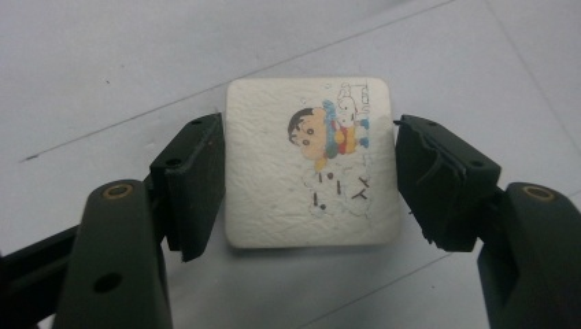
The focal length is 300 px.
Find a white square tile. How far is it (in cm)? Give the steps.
Position in the image: (311, 161)
Endpoints: (226, 164), (395, 160)
Size in the image = √((395 - 226)² + (164 - 160)²) = 169 px
Actual size ≈ 5.5 cm
Distance from the camera = focal length · actual size / size in the image = 300 · 5.5 / 169 = 9.8 cm
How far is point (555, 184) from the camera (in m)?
0.11
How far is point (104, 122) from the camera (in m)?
0.11
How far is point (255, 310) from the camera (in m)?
0.10
